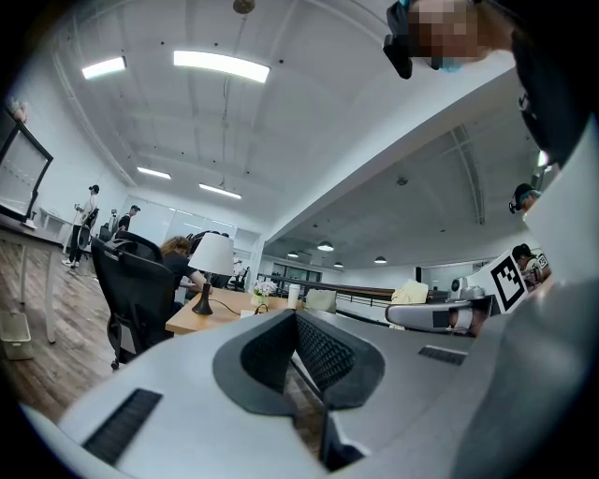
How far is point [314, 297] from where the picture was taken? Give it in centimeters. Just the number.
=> 107.9
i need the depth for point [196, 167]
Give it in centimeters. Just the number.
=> 357.7
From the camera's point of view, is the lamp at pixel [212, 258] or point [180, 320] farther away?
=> lamp at pixel [212, 258]
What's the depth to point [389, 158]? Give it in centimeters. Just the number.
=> 110.3
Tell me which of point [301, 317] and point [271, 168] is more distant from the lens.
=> point [271, 168]
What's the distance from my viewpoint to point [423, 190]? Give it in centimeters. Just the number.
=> 225.2
